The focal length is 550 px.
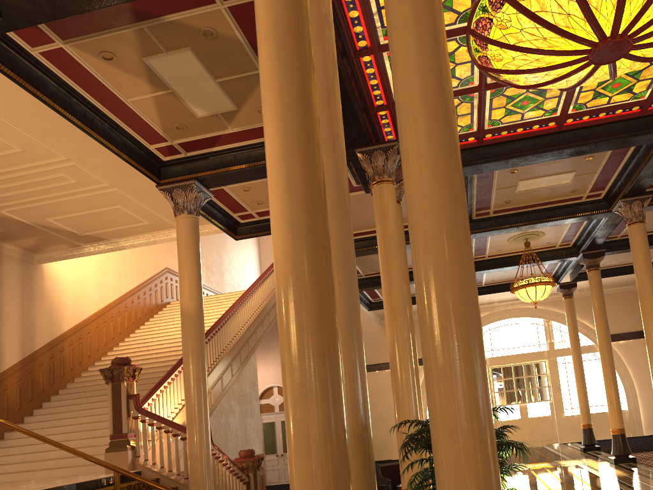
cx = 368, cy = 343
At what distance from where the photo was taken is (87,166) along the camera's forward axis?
871 centimetres

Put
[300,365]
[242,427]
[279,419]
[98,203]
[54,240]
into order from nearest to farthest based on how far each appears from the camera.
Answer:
1. [300,365]
2. [98,203]
3. [54,240]
4. [242,427]
5. [279,419]

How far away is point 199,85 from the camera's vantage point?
683cm

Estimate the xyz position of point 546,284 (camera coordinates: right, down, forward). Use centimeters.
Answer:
(447, -151, 1409)

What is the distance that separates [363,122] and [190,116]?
7.67 feet

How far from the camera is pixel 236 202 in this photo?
34.2ft

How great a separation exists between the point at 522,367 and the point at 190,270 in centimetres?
1821

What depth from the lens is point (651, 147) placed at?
9543 millimetres

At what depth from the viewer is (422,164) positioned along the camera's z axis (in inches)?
123

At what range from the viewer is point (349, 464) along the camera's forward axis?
10.4 feet

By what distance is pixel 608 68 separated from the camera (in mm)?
6451

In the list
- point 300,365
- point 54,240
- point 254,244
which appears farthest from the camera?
point 254,244

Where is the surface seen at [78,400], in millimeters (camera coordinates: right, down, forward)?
(-6243, 1211, 11882)

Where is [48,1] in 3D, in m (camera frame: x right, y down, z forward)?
(-2.90, -3.04, 4.93)

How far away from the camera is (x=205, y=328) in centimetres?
1485

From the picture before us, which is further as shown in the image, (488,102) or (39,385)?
(39,385)

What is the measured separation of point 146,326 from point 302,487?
14383mm

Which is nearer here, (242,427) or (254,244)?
(242,427)

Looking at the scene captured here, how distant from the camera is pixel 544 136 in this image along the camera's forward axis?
8.99 m

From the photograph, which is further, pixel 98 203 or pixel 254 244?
pixel 254 244

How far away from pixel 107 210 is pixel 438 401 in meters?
9.58

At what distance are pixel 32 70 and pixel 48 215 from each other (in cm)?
485

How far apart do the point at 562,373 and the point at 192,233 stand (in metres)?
18.9
